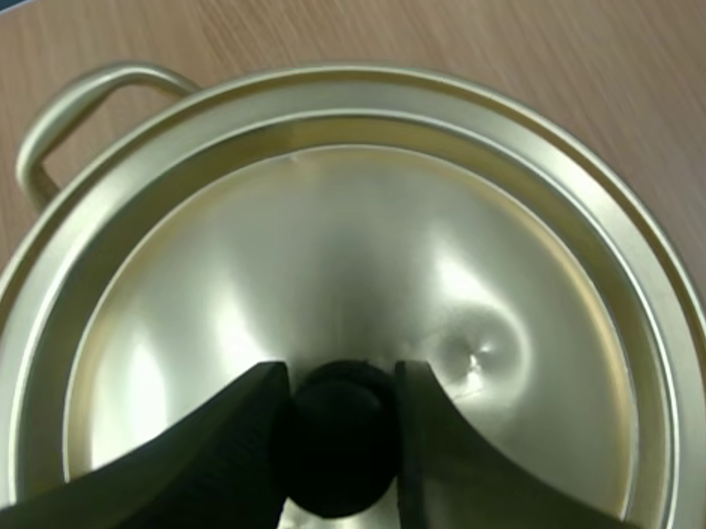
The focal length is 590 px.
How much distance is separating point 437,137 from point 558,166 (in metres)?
0.03

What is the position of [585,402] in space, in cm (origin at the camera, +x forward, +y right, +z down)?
(14.0, 5.7, 3.4)

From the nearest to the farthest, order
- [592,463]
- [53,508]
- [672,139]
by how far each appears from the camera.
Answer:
1. [53,508]
2. [592,463]
3. [672,139]

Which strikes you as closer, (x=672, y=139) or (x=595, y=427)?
(x=595, y=427)

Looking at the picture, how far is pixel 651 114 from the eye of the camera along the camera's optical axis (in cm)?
21.2

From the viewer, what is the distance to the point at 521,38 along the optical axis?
0.23 m

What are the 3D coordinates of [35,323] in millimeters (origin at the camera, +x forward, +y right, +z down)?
(145, -74, 14)

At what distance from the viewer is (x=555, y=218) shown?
0.460 ft

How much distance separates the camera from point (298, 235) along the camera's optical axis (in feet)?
0.50

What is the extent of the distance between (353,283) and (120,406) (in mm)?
65

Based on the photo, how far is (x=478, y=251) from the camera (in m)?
0.15

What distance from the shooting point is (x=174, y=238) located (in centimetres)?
15.4

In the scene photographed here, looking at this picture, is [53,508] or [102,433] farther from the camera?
[102,433]

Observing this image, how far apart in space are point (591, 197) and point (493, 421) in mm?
60

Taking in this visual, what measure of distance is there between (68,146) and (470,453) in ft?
0.81

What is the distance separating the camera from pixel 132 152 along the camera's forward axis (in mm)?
148

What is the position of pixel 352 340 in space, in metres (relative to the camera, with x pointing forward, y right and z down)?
(0.151, 0.000, 0.019)

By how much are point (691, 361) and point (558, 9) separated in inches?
6.39

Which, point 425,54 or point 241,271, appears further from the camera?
point 425,54

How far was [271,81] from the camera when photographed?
14.6 cm

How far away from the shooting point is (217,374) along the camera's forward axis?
151 millimetres

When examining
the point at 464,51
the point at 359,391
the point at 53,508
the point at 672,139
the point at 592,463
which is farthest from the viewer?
the point at 464,51

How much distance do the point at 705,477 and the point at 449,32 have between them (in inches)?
7.35
